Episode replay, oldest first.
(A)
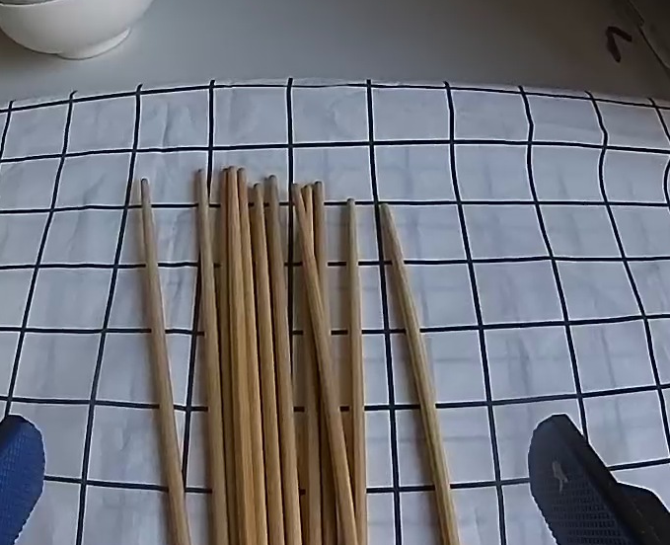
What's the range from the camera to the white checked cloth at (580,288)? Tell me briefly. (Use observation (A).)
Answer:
Estimated at 12.2 inches.
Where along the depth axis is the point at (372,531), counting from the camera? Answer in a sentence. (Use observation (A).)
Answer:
It's about 9.7 inches away.
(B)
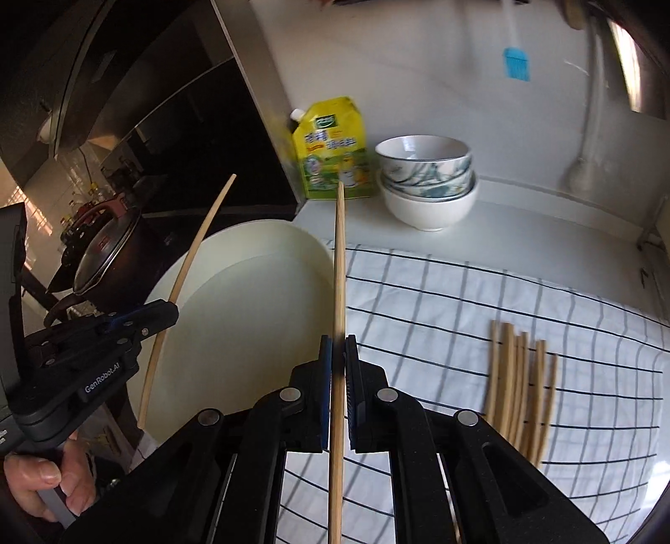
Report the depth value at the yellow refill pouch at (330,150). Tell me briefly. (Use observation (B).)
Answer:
About 15.2 inches.
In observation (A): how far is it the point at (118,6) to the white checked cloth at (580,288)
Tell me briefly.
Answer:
Estimated: 13.1 inches.
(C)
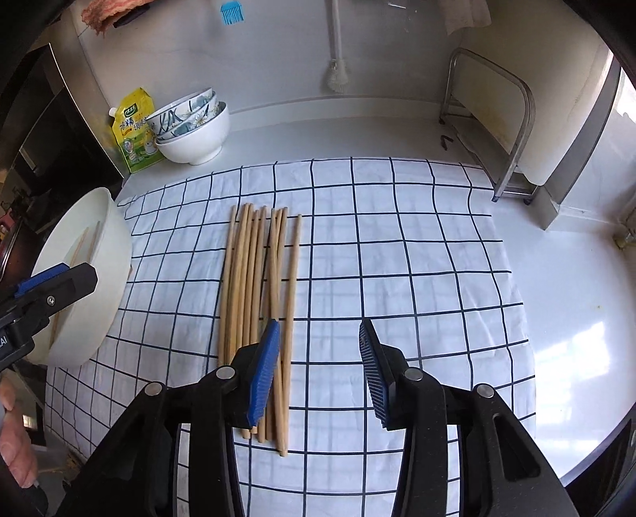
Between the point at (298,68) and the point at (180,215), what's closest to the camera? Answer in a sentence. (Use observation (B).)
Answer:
I'd say the point at (298,68).
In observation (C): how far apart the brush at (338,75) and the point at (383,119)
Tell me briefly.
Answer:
Best guess: 4.6 inches.
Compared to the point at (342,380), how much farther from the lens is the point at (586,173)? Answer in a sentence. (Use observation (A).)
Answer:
Depth difference is 2.5 inches.
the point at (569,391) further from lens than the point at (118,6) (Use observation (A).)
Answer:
nope
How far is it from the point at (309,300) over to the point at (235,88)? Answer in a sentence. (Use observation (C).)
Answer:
It's about 15.5 inches.
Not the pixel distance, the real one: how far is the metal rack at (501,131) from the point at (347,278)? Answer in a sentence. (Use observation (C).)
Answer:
It comes to 10.9 inches.
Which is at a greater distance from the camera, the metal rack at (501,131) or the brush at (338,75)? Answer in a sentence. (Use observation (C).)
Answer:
The brush is deeper.
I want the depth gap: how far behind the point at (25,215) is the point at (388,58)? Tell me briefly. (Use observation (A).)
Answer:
3.2 inches farther.
